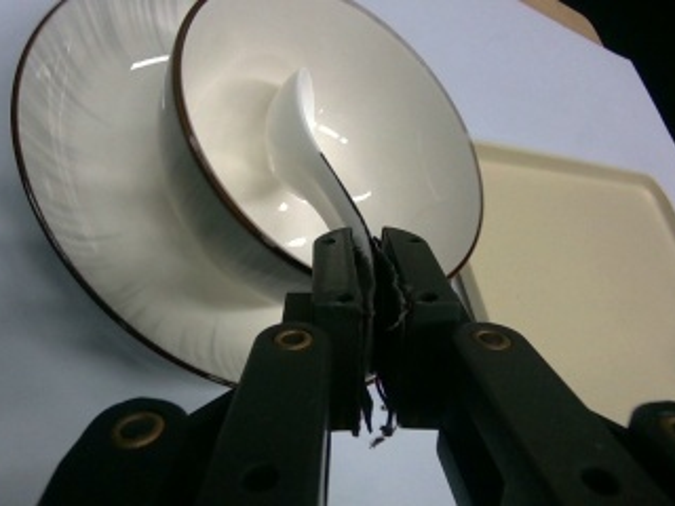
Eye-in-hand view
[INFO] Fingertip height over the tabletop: 7.5 centimeters
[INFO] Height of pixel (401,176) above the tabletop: 4.9 centimeters
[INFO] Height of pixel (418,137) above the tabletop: 5.9 centimeters
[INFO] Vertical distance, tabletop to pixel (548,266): 0.0 centimeters
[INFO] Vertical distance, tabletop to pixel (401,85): 6.4 centimeters
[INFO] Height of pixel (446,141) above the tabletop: 6.6 centimeters
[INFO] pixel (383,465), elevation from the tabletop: 0.0 centimeters
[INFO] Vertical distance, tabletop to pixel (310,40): 6.0 centimeters
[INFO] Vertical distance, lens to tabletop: 15.9 centimeters
